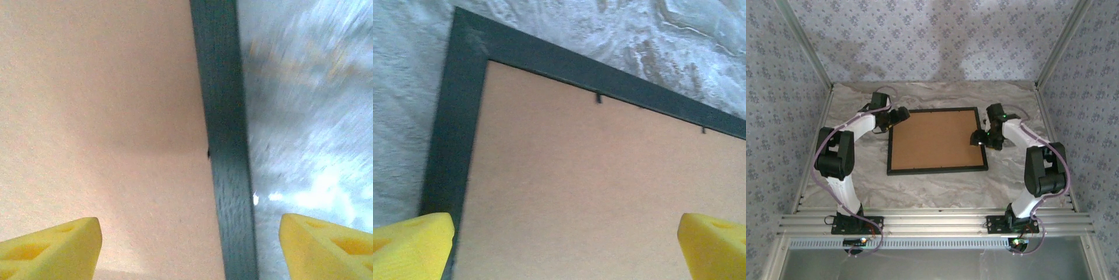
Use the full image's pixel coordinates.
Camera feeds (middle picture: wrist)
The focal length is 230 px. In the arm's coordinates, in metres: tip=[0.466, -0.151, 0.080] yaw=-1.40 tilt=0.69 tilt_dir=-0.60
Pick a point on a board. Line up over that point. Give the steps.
Board: pixel (594, 192)
Where the gripper would land: (524, 201)
Offset right in the picture ≈ 0.051 m
Offset up in the picture ≈ 0.000 m
Picture right, in the arm's axes = (cos(yaw), sin(yaw)) = (cos(-1.40), sin(-1.40)) = (0.170, -0.985)
Picture up, in the arm's axes = (-sin(yaw), cos(yaw)) = (0.985, 0.170)
Move = offset right · picture right + offset up · picture up = 0.051 · (0.170, -0.985) + 0.000 · (0.985, 0.170) = (0.009, -0.050) m
New position = tip + move = (0.466, -0.151) + (0.009, -0.050) = (0.475, -0.201) m
Distance to move = √(0.009² + (-0.050)²) = 0.051 m
Already lined up (within 0.02 m)? 0.051 ≥ 0.02, so no
